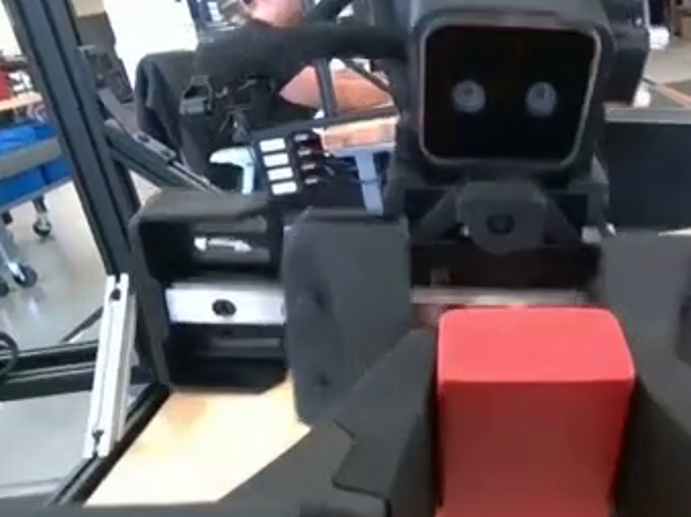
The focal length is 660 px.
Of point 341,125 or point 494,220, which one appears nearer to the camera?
point 494,220

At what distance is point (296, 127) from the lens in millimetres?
1894

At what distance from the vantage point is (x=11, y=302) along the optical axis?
360.6cm

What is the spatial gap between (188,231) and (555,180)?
0.09 metres

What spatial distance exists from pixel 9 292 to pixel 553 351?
159.94 inches

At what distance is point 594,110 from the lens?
0.15 meters

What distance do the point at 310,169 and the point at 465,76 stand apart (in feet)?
5.87

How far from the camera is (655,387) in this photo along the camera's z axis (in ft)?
0.25

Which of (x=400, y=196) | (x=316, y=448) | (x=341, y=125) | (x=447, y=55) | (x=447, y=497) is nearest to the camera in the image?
(x=316, y=448)

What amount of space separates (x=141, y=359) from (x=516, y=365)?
58.2 cm

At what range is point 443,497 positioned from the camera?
0.09 m

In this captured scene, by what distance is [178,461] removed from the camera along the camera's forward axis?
0.51 metres

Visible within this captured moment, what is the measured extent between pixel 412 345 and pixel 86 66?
520mm

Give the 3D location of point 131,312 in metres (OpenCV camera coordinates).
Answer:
(-0.176, 0.045, 0.596)

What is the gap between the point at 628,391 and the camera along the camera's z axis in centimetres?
7.9

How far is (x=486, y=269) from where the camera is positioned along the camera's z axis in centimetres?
15.7

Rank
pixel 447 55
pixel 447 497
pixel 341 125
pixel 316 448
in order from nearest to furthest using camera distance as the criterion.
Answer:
1. pixel 316 448
2. pixel 447 497
3. pixel 447 55
4. pixel 341 125

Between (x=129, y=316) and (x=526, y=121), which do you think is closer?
(x=526, y=121)

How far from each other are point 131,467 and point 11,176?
3704mm

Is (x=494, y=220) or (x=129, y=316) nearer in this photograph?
(x=494, y=220)

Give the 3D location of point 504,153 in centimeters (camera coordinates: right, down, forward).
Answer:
(3.9, -2.6, 15.8)

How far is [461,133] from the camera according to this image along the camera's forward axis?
156mm

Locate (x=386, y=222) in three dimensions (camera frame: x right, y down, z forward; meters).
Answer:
(0.009, -0.008, 0.144)
